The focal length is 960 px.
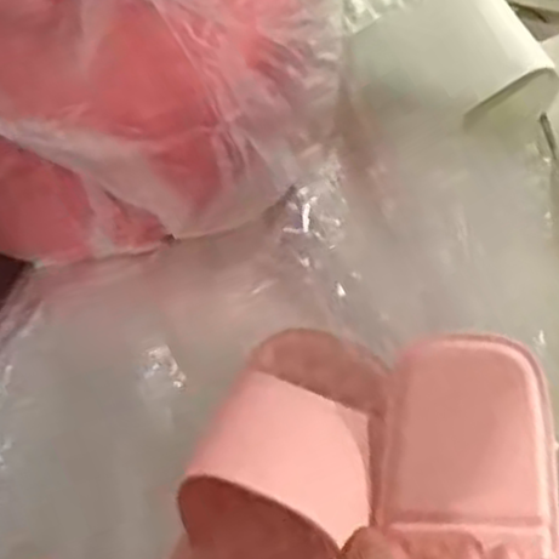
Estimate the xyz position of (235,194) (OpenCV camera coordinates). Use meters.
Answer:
(-0.024, -0.047, 0.535)

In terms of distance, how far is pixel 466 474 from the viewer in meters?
0.465

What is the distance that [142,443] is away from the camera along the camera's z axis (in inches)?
20.12

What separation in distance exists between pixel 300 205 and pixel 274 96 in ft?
0.226

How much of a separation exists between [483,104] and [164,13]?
0.182 metres

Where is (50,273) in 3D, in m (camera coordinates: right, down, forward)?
(-0.142, -0.004, 0.608)

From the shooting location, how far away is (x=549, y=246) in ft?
1.674

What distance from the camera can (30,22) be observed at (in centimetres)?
56.4

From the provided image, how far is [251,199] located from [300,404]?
0.120 meters

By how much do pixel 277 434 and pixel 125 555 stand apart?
0.096m

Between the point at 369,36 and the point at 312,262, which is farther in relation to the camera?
the point at 369,36

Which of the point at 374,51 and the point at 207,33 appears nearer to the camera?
the point at 207,33

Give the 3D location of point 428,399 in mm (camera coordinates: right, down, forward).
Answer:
(74, 59, 476)

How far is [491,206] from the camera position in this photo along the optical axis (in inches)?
19.81

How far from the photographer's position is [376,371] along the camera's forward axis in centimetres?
51.8

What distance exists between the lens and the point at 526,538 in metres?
0.447

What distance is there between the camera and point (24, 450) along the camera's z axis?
51.6cm

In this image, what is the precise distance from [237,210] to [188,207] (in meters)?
0.028

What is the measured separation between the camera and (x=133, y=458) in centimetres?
50.7

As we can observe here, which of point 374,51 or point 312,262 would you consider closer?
point 312,262

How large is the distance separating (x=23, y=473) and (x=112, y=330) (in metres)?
0.094
